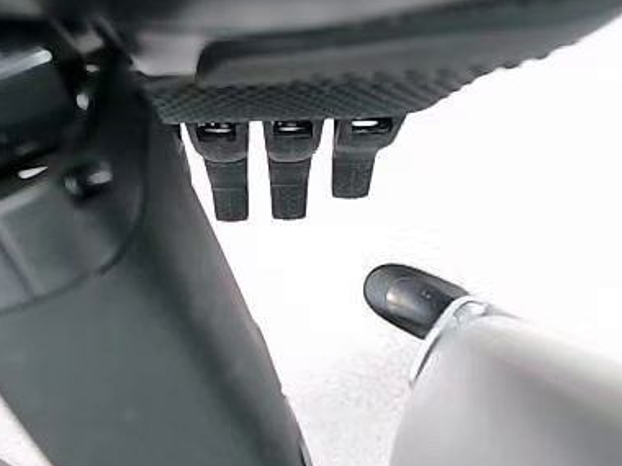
For this image, determine the depth of the surface at (247,442). Roughly is fine. Reply in plain English.

The distance from the camera to the surface at (247,442) is 7 cm.

the surface at (495,162) or the surface at (295,49) nearer to camera
Reply in plain English.

Between the surface at (495,162) and the surface at (295,49), the lens is nearest to the surface at (295,49).

What's the additional depth of the surface at (352,419) compared with the surface at (249,95)? Roughly is fine. Reply in plain English.

The surface at (352,419) is farther from the camera than the surface at (249,95) by 45 cm.

Would you say the surface at (431,5) lies more than 11 cm from where the camera is? Write 1 for yes and 0 for no.

0

Compute the norm of the vector from the surface at (244,134) to the surface at (295,49). Roughly is fine. Reply in plain English.

Straight-line distance, the surface at (244,134) to the surface at (295,49): 7 cm.

What distance separates the surface at (244,134) from the camera? Roughly is fine. Reply in plain English.

The surface at (244,134) appears at a camera distance of 13 cm.

